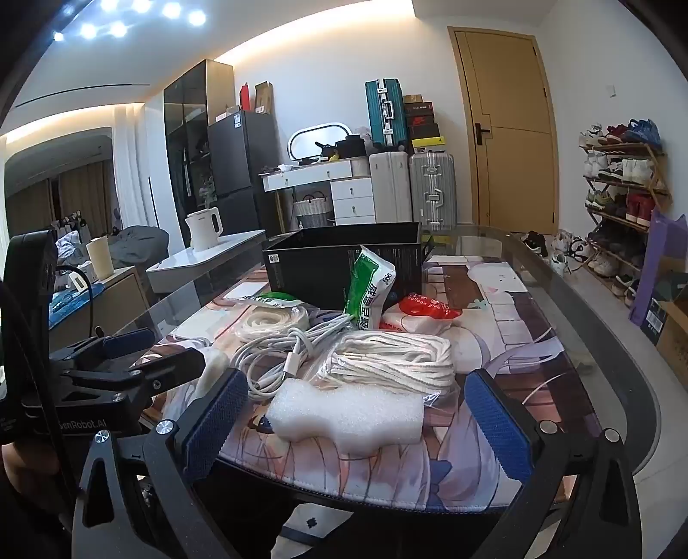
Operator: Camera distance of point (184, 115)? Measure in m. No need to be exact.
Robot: 2.0 meters
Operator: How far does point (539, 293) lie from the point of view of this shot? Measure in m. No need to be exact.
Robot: 0.3 meters
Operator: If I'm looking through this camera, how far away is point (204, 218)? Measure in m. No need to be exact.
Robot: 1.2 meters
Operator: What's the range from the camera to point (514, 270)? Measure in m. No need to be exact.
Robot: 0.3 meters
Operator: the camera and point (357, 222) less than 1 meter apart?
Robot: no
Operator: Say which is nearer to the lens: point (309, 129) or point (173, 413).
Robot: point (173, 413)
